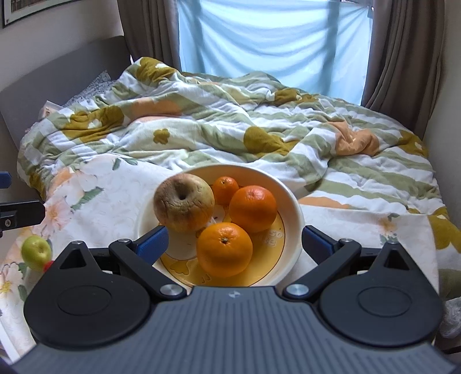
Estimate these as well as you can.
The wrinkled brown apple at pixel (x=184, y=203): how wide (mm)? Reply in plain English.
I'd say 69 mm.

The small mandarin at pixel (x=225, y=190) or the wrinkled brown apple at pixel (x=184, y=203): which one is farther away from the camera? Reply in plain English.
The small mandarin, I'd say.

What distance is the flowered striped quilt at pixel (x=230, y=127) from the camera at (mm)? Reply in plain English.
The depth is 717 mm.

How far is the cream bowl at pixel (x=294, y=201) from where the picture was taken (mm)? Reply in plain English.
Roughly 250 mm from the viewpoint.

